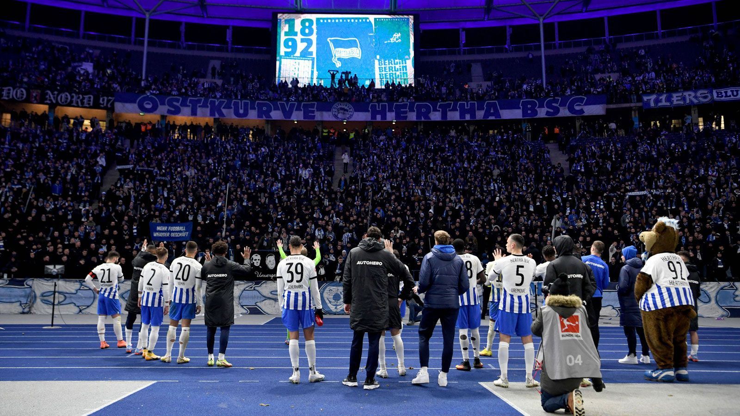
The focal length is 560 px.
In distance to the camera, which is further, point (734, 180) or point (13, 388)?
point (734, 180)

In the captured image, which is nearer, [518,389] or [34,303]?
[518,389]

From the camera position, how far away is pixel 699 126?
36219mm

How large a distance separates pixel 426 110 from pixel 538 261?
18.8 meters

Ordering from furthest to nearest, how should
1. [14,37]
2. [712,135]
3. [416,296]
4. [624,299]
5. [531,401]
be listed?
[14,37] > [712,135] > [624,299] > [416,296] > [531,401]

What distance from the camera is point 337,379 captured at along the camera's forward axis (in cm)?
830

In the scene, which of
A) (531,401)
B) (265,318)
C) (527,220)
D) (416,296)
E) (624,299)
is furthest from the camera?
(527,220)

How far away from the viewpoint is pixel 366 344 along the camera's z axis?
458 inches

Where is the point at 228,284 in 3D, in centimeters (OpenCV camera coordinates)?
(-242, 131, 952)

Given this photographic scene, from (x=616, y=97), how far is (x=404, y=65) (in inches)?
583

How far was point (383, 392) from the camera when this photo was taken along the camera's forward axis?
737cm

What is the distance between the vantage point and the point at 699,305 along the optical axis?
57.2 ft

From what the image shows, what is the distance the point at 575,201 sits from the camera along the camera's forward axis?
81.8ft

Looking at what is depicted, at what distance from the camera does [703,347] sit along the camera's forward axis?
468 inches

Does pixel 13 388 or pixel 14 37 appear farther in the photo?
pixel 14 37

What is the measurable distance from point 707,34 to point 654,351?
4016 cm

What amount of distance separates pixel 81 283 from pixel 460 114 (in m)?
25.7

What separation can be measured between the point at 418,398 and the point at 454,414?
88cm

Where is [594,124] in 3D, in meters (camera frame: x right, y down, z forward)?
(15.01, -5.59, 37.31)

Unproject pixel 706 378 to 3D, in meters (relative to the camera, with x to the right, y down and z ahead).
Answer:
(5.12, 2.59, 8.47)

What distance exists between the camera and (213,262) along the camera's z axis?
954 cm

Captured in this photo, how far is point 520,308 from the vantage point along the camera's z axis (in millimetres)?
8031

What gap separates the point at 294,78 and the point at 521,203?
20.6 meters
